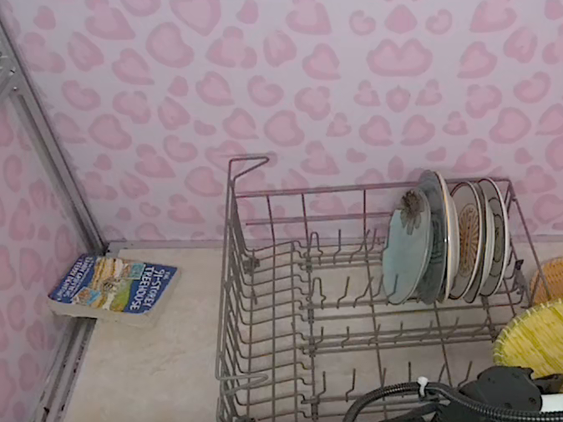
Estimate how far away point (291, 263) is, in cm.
109.6
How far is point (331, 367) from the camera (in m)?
1.052
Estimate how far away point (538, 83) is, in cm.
101.7
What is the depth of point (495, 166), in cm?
113.5
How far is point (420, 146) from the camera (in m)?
1.099
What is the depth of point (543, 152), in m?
1.114
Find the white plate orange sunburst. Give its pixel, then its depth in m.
(472, 231), 0.966 m
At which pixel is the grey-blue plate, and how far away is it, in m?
(433, 182), 0.957 m
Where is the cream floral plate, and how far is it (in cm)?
(490, 195), 97.8 cm
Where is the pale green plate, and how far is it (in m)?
(408, 238), 1.079 m
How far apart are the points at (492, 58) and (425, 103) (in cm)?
12.6
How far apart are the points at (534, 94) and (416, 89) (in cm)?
19.4
